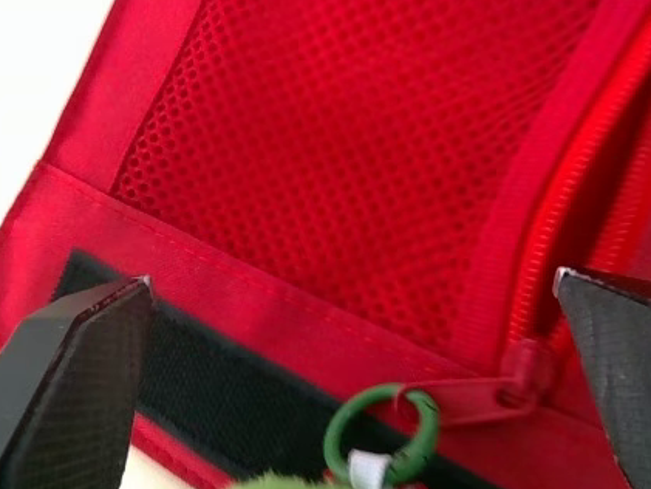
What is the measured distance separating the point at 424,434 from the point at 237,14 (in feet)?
0.372

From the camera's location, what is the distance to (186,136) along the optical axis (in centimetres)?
15.2

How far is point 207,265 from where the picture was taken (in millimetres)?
130

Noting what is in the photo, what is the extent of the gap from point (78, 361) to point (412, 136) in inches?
3.34

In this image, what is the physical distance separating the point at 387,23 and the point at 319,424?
3.49 inches

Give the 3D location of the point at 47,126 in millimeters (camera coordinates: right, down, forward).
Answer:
(-73, -31, 155)

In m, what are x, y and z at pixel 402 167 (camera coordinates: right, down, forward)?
(0.016, -0.016, 0.130)

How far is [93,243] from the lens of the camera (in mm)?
151

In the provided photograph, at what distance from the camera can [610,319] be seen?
0.284 ft

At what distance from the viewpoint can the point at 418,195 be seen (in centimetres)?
12.6

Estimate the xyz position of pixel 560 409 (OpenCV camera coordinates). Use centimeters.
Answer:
(3.9, 2.7, 10.2)

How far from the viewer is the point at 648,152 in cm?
11.2

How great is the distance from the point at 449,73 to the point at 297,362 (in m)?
0.069

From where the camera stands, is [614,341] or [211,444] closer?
[614,341]

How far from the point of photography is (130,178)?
155 millimetres

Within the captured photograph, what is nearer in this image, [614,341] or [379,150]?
[614,341]

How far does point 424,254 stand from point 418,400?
0.093ft

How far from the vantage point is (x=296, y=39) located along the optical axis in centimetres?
14.7

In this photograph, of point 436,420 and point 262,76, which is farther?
point 262,76

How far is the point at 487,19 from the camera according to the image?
0.428 ft

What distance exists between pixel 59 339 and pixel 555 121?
0.320ft
